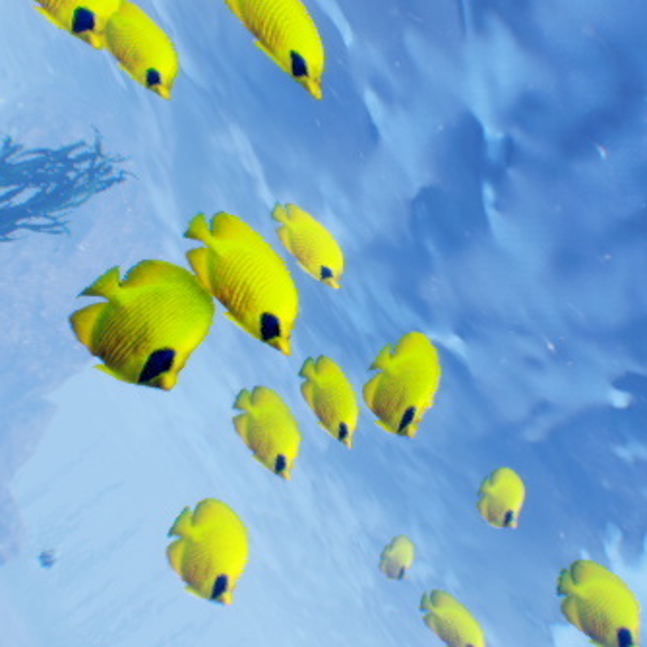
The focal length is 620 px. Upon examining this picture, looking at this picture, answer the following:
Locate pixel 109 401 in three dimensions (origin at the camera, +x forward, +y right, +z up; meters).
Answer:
(72.23, -23.85, -8.59)

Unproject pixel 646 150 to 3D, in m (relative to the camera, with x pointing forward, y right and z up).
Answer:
(8.22, 4.50, 2.42)

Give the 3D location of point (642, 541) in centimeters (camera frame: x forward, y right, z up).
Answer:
(1231, 642, -435)

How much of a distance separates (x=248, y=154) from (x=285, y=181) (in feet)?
5.62

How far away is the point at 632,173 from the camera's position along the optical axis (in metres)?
8.55

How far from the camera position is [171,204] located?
2457 cm

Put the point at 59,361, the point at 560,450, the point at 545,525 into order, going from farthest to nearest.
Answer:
the point at 59,361
the point at 545,525
the point at 560,450

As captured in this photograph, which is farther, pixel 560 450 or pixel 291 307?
pixel 560 450

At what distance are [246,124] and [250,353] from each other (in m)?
11.2

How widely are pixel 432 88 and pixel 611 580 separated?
8824 millimetres

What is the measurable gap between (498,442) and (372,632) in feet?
69.1

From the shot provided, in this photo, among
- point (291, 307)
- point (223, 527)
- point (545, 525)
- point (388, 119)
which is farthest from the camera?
point (545, 525)

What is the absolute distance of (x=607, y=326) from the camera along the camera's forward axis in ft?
33.8

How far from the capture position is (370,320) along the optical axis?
54.5ft

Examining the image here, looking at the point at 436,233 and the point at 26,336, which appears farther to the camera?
the point at 26,336

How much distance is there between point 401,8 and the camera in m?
10.4

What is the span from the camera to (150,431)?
58294 mm

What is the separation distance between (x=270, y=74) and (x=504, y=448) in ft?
34.5

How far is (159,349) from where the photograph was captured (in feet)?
7.91

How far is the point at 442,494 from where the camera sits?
1828 centimetres

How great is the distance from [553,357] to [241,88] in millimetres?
10401

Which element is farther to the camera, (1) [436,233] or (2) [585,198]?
(1) [436,233]

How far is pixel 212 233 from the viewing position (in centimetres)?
235
